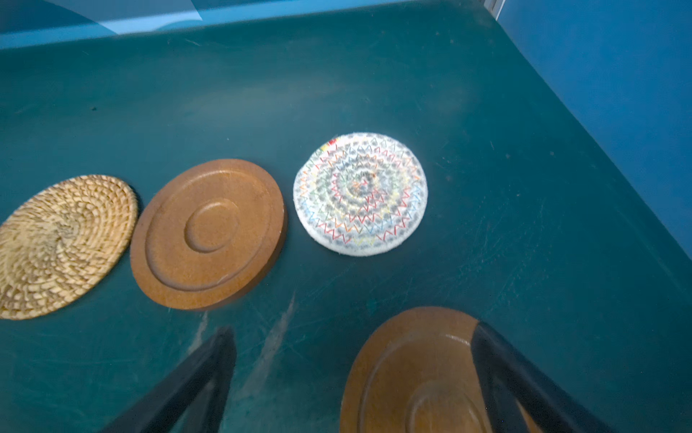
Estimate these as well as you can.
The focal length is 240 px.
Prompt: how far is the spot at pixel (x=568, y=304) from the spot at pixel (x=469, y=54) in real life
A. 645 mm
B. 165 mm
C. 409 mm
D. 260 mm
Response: D

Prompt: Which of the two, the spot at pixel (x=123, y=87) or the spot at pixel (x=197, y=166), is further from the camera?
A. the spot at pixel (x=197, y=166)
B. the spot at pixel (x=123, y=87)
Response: B

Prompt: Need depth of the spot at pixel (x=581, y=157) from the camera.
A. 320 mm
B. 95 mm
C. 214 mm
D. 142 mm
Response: C

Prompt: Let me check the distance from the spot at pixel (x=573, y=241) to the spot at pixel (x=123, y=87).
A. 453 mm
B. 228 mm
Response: A

